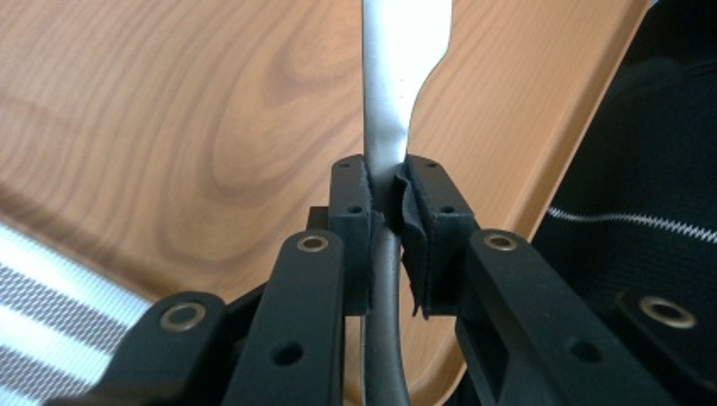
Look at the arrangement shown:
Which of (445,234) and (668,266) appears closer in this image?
(445,234)

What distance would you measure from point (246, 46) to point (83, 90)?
6.2 centimetres

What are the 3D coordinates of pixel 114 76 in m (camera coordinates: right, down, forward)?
(-0.091, -0.047, 0.135)

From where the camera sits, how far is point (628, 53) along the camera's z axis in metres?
0.28

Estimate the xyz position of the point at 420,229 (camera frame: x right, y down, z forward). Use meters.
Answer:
(0.014, 0.006, 0.083)

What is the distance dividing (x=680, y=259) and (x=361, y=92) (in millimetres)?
203

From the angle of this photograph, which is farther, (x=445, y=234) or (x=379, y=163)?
(x=379, y=163)

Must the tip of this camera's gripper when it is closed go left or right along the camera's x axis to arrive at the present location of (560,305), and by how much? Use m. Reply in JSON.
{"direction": "right", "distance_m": 0.023}

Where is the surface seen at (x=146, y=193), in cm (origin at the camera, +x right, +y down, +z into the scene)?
(-8.1, -0.4, 13.9)

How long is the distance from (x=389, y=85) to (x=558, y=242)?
0.22 m

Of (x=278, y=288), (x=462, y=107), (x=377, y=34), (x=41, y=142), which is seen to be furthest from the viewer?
(x=462, y=107)

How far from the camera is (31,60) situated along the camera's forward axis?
126 millimetres

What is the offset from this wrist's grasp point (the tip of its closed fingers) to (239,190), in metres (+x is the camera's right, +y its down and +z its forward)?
(-0.060, -0.007, 0.042)

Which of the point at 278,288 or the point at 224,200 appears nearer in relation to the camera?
the point at 278,288

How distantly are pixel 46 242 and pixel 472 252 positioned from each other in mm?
137

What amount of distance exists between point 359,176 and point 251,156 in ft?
0.25

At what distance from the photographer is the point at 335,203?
8.4 centimetres

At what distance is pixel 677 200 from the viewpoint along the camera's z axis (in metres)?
0.22

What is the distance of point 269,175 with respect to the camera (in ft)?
0.52

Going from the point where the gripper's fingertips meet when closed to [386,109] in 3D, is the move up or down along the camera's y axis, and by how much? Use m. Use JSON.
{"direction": "up", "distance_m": 0.026}

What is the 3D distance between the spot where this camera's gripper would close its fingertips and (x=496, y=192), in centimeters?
11.6

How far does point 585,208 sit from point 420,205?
218 millimetres

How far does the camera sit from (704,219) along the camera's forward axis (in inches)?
8.11

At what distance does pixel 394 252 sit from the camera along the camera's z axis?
100 millimetres

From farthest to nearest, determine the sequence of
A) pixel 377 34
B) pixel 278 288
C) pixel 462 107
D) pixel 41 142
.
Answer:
pixel 462 107
pixel 41 142
pixel 377 34
pixel 278 288

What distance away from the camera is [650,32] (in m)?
0.28

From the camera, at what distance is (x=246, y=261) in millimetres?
154
